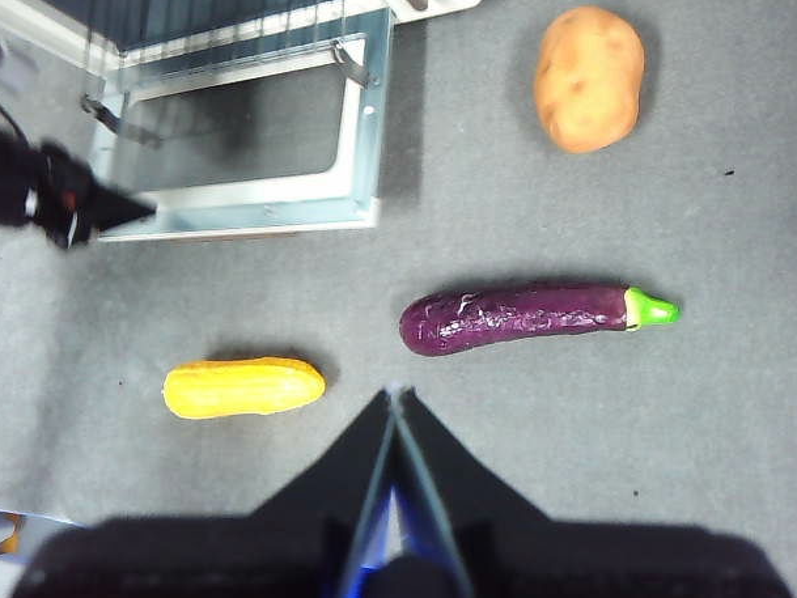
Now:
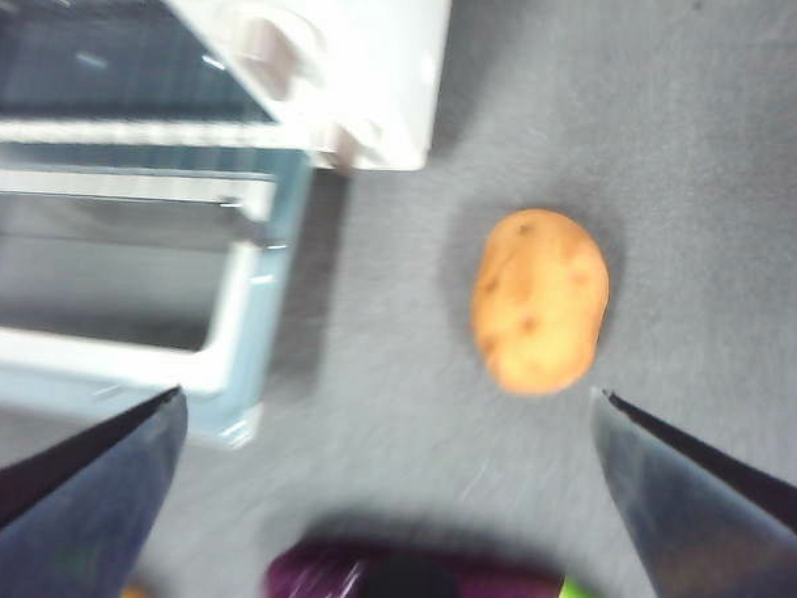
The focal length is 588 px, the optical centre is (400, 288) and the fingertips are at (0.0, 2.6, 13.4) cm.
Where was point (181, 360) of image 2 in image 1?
[316, 178]
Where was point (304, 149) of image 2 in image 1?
[388, 6]
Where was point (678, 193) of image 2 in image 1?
out of view
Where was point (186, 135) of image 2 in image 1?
[295, 17]
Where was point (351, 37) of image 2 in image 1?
out of view
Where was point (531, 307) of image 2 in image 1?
[578, 73]
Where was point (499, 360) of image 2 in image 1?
[557, 123]
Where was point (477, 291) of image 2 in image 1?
[535, 79]
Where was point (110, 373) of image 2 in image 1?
[265, 200]
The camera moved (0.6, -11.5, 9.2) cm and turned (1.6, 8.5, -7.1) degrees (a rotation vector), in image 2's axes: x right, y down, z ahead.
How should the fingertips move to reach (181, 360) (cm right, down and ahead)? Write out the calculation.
Same point in image 1: (316, 178)
Lens distortion: small
Without the rotation = (316, 178) rotated by (-1.6, -8.5, 7.1) degrees = (239, 176)
Shift in y = 176 - 360 = -184 px
Pixels from centre = 176 - 288 = -112 px
Depth = (focal length * move down - pixels from centre * move ahead) / shift = (588 * (-11.5) - (-112) * 9.2) / (-184) = (-6762 - (-1030.4)) / (-184) = -5731.6 / (-184) = 31.2 cm
Right of the camera = (x - centre x) * depth / focal length = (181 - 400) * 31.2 / 588 = -11.6 cm
Down from the camera = (y - centre y) * depth / focal length = (360 - 288) * 31.2 / 588 = 3.8 cm
Offset = (right, down, depth) - fingertips = (-11.6, 3.8, 31.2) - (0.0, 2.6, 13.4) = (-11.6, 1.2, 17.8) cm
Would the fingertips close on that exact spot? no
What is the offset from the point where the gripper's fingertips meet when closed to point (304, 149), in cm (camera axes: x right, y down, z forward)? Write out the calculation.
Same point in image 1: (388, 6)
Lens distortion: small
Without the rotation = (388, 6) rotated by (-1.6, -8.5, 7.1) degrees = (335, 19)
Shift in y = 19 - 149 = -130 px
Pixels from centre = 19 - 288 = -269 px
Depth = (focal length * move down - pixels from centre * move ahead) / shift = (588 * (-11.5) - (-269) * 9.2) / (-130) = (-6762 - (-2474.8)) / (-130) = -4287.2 / (-130) = 33.0 cm
Right of the camera = (x - centre x) * depth / focal length = (304 - 400) * 33.0 / 588 = -5.4 cm
Down from the camera = (y - centre y) * depth / focal length = (149 - 288) * 33.0 / 588 = -7.8 cm
Offset = (right, down, depth) - fingertips = (-5.4, -7.8, 33.0) - (0.0, 2.6, 13.4) = (-5.4, -10.4, 19.6) cm
Would the fingertips close on that exact spot? no
